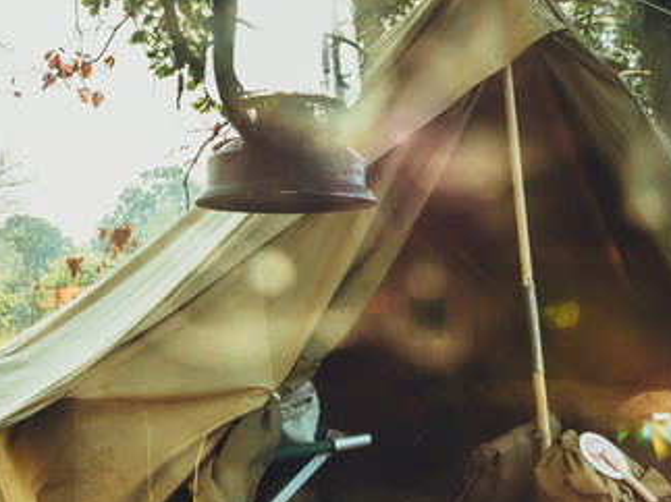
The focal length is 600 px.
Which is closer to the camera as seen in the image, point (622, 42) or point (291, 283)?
point (291, 283)

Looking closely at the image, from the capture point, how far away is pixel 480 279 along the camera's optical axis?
4.50 m

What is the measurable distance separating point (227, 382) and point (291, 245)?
0.62 meters

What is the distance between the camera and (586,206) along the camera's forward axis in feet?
12.4

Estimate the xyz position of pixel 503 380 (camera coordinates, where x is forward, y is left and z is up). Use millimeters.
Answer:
(4404, -1273, -971)

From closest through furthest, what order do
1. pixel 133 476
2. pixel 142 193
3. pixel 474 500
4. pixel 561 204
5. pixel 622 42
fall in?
1. pixel 133 476
2. pixel 474 500
3. pixel 561 204
4. pixel 622 42
5. pixel 142 193

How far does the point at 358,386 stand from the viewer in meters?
4.65

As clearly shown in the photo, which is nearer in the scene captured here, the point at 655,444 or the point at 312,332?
the point at 312,332

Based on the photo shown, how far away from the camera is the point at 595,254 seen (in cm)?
392

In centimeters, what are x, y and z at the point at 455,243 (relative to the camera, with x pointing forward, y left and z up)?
(441, -92, 6)

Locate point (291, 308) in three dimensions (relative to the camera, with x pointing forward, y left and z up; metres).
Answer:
(2.67, 0.15, -0.23)

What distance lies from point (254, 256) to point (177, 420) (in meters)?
0.69

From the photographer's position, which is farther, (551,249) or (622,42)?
(622,42)

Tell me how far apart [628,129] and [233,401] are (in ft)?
7.72

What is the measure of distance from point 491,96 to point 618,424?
2234 mm

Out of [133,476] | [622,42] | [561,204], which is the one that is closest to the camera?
[133,476]

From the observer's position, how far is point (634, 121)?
2965 millimetres

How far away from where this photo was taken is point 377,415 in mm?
4566

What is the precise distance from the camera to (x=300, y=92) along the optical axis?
1569 mm

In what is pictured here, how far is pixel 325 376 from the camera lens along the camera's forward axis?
4729 millimetres

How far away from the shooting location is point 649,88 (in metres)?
7.71

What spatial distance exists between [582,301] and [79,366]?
3127 millimetres

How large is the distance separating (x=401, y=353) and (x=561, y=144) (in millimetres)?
1992
